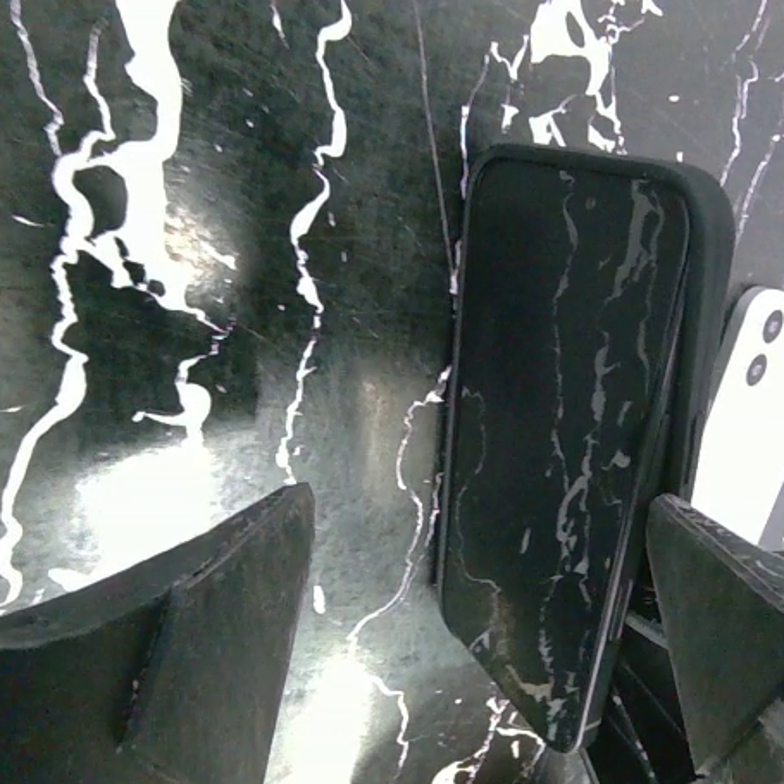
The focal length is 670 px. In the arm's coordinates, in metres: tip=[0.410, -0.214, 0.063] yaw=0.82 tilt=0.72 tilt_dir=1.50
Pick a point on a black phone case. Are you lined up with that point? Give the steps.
Black phone case: pixel (709, 214)
Spot straight below the gripper: (379, 420)
Gap right in the picture ≈ 0.033 m
Gap up in the picture ≈ 0.063 m
Picture right, in the arm's axes = (cos(yaw), sin(yaw)) = (cos(0.82), sin(0.82)) = (0.682, 0.731)
Picture up, in the arm's axes = (-sin(yaw), cos(yaw)) = (-0.731, 0.682)
Move = gap right * picture right + gap up * picture up = 0.033 * (0.682, 0.731) + 0.063 * (-0.731, 0.682) = (-0.024, 0.067) m
Target = tip + move = (0.410, -0.214) + (-0.024, 0.067) = (0.386, -0.147) m
Distance to move = sqrt((-0.024)^2 + 0.067^2) = 0.071 m
Lined up (within 0.02 m)? 0.071 >= 0.02, so no
